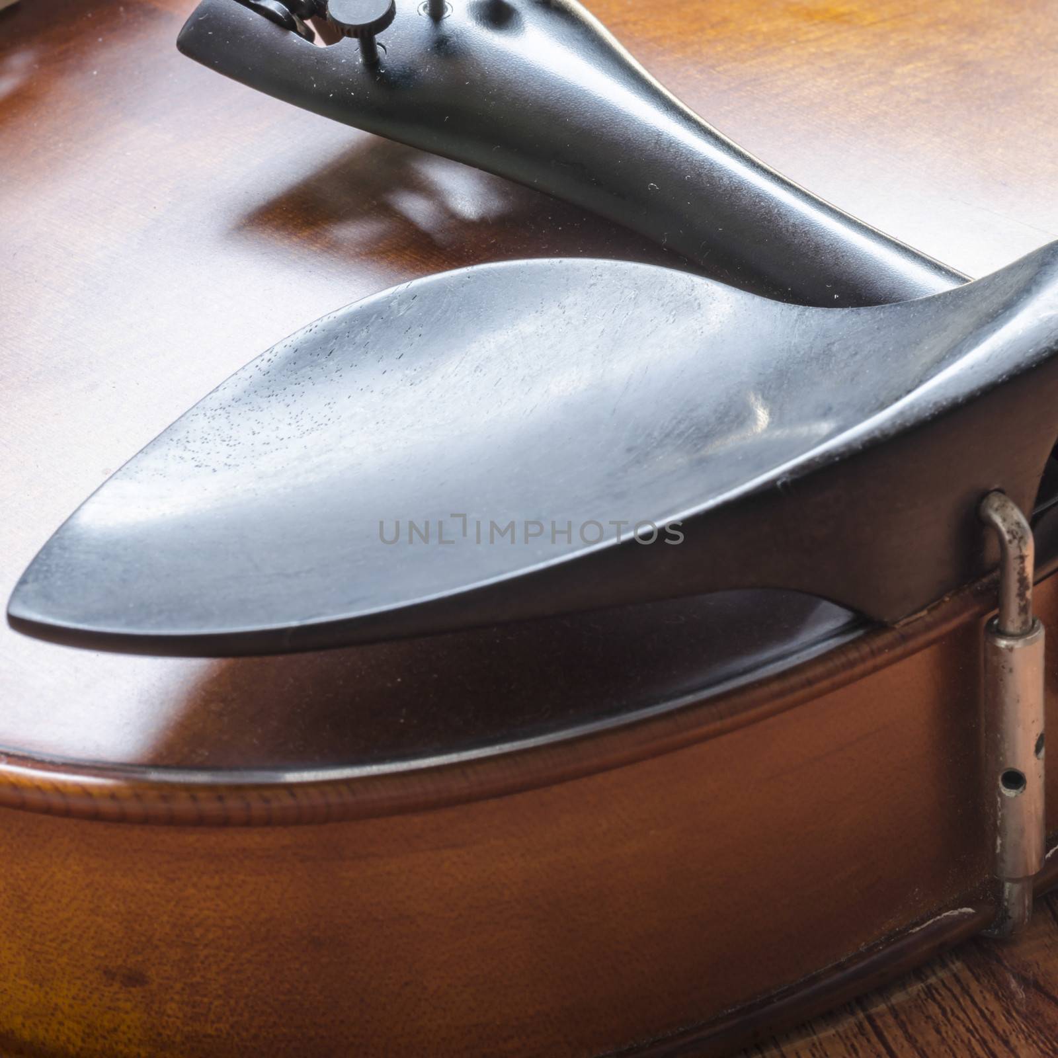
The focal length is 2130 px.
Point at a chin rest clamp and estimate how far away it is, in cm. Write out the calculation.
Location: (1014, 721)
Opposite edges: (1001, 492), (1017, 930)
Apparent size = √((1017 − 1001)² + (930 − 492)²) = 438 px
Physical size ≈ 3.9 cm
Depth = focal length × physical size ÷ apparent size = 2130 × 3.9 ÷ 438 = 19.0 cm
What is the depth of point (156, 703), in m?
0.181
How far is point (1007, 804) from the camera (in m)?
0.194
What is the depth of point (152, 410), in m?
0.210
